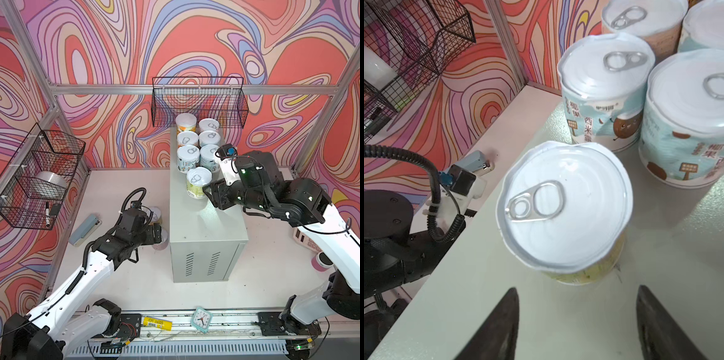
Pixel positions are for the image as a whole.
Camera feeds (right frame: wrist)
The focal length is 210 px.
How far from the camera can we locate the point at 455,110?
738 millimetres

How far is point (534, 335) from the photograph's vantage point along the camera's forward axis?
0.14 metres

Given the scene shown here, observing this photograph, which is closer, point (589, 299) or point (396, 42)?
point (589, 299)

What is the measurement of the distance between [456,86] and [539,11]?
333mm

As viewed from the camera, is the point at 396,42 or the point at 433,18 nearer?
the point at 396,42

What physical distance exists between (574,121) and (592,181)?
0.302 ft

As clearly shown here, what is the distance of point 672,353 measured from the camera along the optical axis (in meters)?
0.06

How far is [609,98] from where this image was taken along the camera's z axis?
14.2 centimetres

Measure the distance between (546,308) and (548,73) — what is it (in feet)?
2.55

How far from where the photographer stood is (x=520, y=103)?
0.80m

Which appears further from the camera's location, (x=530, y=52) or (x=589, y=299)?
(x=530, y=52)

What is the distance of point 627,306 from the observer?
134mm

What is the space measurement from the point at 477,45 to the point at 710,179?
767 mm

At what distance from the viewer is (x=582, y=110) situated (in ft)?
0.53

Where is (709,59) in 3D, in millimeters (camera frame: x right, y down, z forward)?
(117, -80, 132)

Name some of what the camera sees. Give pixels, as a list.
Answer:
- yellow-green label (593,271)

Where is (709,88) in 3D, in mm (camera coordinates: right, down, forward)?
(108, -56, 122)

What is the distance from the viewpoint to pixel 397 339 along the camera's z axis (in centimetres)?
17.0
